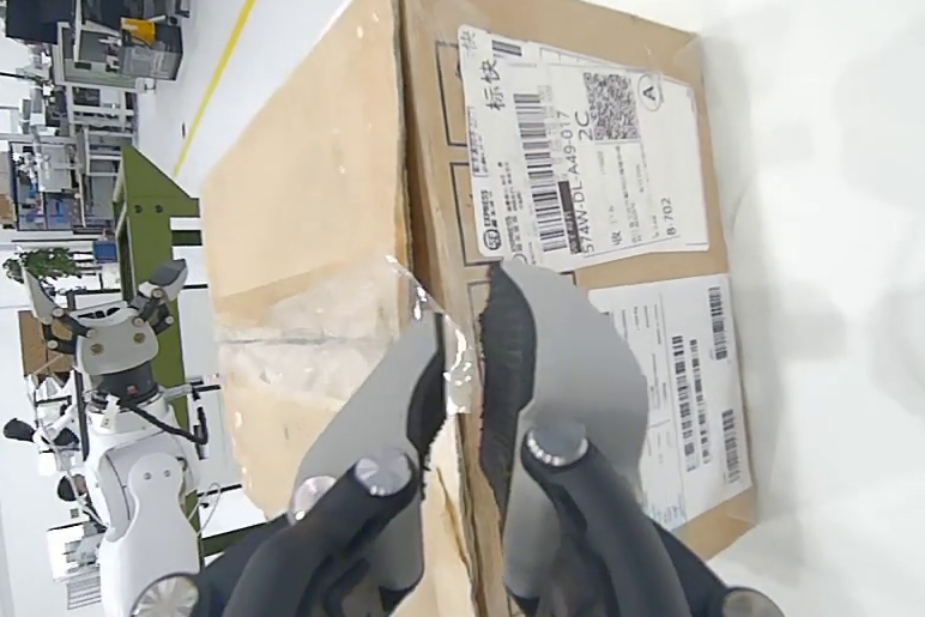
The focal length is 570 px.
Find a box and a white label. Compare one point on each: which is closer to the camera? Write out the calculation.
Box: at (368, 163), depth ~ 19.6 cm
White label: at (586, 153), depth ~ 22.0 cm
Depths: 19.6 < 22.0
Closer: box
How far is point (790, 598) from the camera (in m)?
0.26
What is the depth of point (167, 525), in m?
0.56
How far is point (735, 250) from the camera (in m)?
0.26
